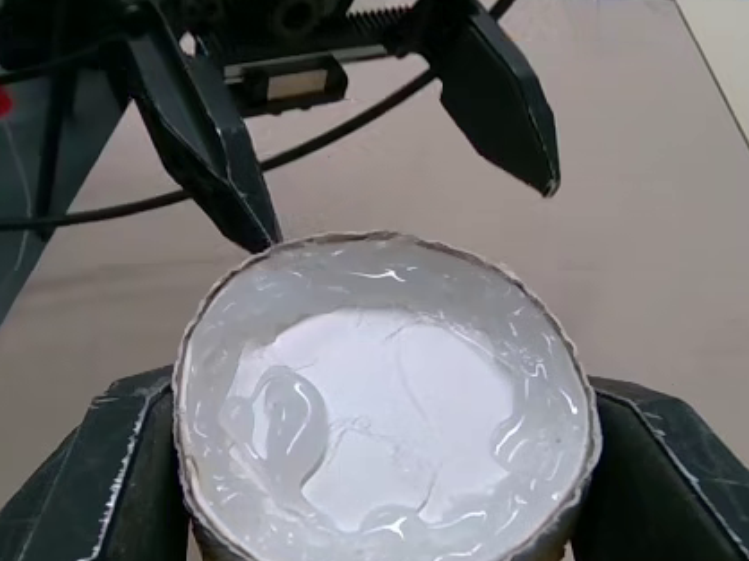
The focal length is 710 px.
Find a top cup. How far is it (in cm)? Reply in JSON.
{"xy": [386, 397], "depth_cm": 9.2}
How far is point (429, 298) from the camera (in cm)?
10.2
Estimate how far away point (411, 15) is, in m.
0.192
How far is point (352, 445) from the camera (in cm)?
8.8
